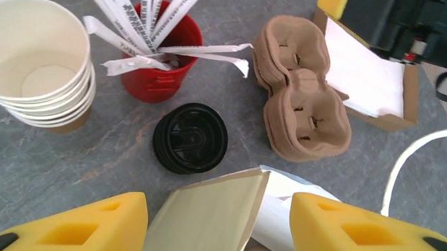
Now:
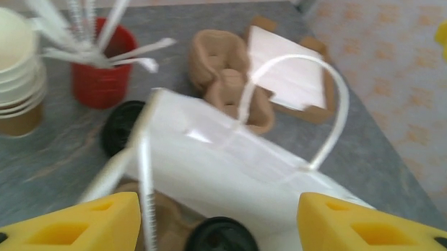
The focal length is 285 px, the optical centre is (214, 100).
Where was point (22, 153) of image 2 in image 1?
[69, 151]
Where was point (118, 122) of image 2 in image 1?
[174, 128]
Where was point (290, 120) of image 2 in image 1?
[359, 125]
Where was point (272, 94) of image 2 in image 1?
[346, 97]
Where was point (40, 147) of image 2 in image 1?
[88, 145]
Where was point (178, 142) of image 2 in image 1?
[263, 201]
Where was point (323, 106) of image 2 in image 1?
[401, 112]
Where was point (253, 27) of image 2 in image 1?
hidden
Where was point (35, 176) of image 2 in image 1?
[83, 179]
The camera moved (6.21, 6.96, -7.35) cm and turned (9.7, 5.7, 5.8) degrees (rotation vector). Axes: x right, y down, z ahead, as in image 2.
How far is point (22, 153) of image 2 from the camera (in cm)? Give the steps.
Same point in image 1: (69, 151)
Lens distortion: small
Corrected for the turn = (69, 151) rotated by (-9.7, -5.7, -5.8) degrees = (32, 226)
Shift in y = 226 − 153 = 73 px
Pixels from centre = 226 − 100 = 126 px
Depth = (focal length × move down − pixels from centre × move ahead) / shift = (285 × 6.96 − 126 × (-7.35)) / 73 = (1983.6 − (-926.1)) / 73 = 2909.7 / 73 = 39.9 cm
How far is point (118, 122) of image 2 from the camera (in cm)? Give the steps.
Same point in image 1: (174, 128)
Lens distortion: small
Corrected for the turn = (174, 128) rotated by (-9.7, -5.7, -5.8) degrees = (148, 185)
Shift in y = 185 − 122 = 63 px
Pixels from centre = 185 − 100 = 85 px
Depth = (focal length × move down − pixels from centre × move ahead) / shift = (285 × 6.96 − 85 × (-7.35)) / 63 = (1983.6 − (-624.75)) / 63 = 2608.35 / 63 = 41.4 cm
